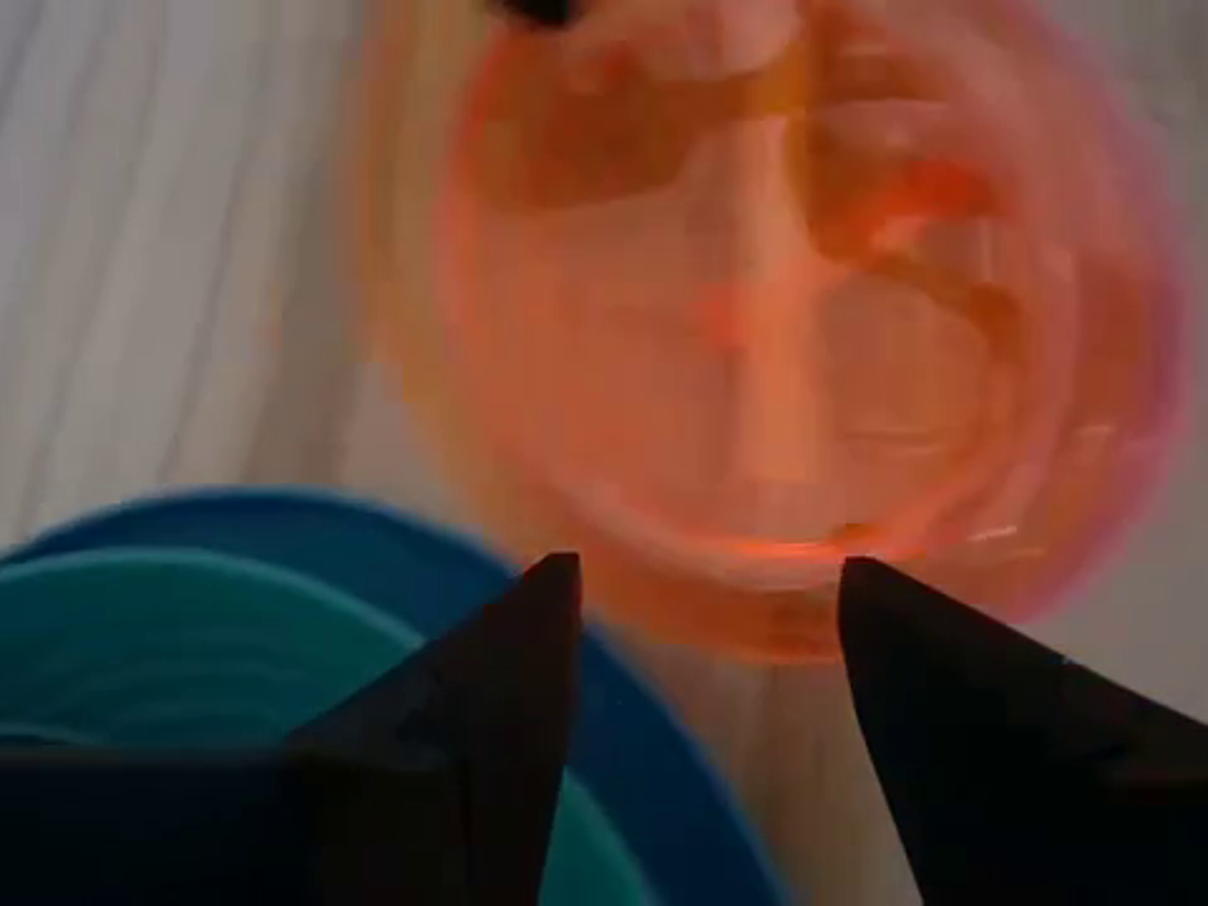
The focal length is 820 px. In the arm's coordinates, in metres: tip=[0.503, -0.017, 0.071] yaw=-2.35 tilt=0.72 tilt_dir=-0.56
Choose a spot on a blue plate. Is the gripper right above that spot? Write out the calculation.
Blue plate: at (318, 532)
Where the gripper would land: (759, 659)
Gap right in the picture ~ -0.093 m
Gap up in the picture ~ 0.026 m
Picture right, in the arm's axes = (cos(yaw), sin(yaw)) = (cos(-2.35), sin(-2.35)) = (-0.703, -0.711)
Picture up, in the arm's axes = (-sin(yaw), cos(yaw)) = (0.711, -0.703)
Move = gap right * picture right + gap up * picture up = -0.093 * (-0.703, -0.711) + 0.026 * (0.711, -0.703) = (0.084, 0.048) m
Target = tip + move = (0.503, -0.017) + (0.084, 0.048) = (0.587, 0.031) m
Distance to move = sqrt(0.084**2 + 0.048**2) = 0.097 m
Lined up (within 0.02 m)? 0.097 >= 0.02, so no
